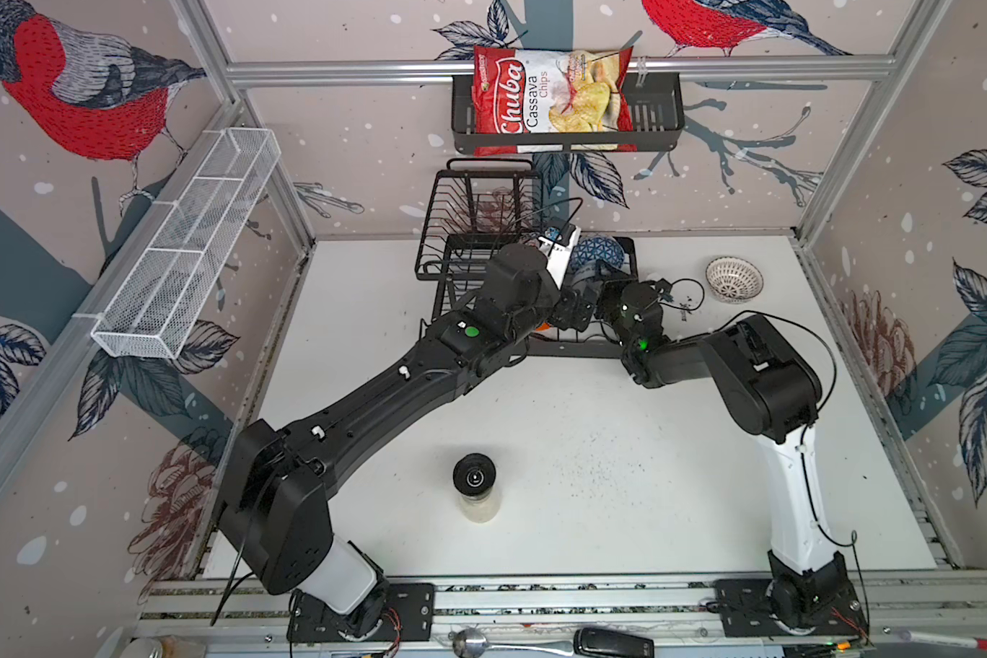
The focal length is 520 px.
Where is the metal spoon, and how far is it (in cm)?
(466, 644), 69.6 cm
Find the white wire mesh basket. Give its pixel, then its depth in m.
(149, 314), 0.711 m
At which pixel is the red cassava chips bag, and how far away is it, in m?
(522, 100), 0.909 m
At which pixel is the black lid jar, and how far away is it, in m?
(474, 474), 0.761 m
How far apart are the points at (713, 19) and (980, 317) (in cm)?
64.3
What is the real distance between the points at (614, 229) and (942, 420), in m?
0.723
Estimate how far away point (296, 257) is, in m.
1.273
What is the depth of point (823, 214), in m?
1.226
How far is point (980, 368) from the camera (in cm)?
79.4
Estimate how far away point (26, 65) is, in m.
0.608
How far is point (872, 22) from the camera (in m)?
0.920
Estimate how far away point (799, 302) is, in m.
1.125
